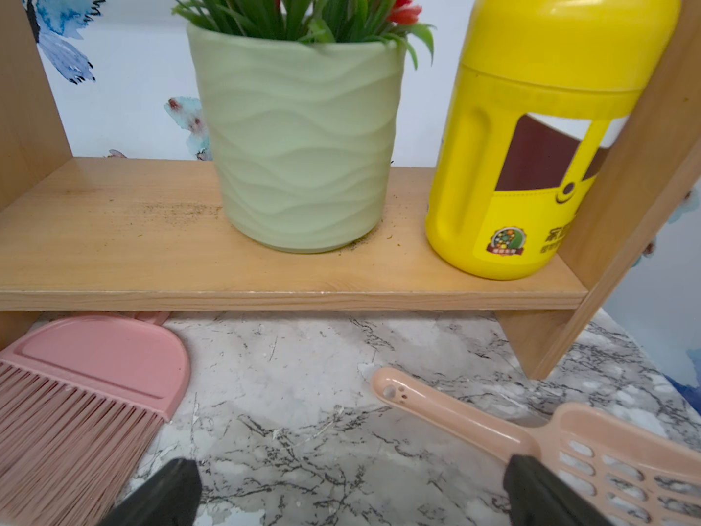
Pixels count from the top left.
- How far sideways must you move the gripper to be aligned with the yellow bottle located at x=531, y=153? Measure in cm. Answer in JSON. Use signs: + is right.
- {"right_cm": 7.7}
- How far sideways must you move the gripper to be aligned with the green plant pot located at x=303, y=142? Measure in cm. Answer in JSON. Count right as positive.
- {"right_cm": -1.9}
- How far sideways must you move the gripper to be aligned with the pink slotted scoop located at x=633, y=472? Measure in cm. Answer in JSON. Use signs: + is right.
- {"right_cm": 15.9}
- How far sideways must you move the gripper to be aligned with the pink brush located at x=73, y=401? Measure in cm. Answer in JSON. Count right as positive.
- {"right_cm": -15.5}
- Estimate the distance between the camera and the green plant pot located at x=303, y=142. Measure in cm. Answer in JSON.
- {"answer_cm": 14.4}
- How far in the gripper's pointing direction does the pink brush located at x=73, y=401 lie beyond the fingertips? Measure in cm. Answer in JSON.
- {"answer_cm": 7.7}
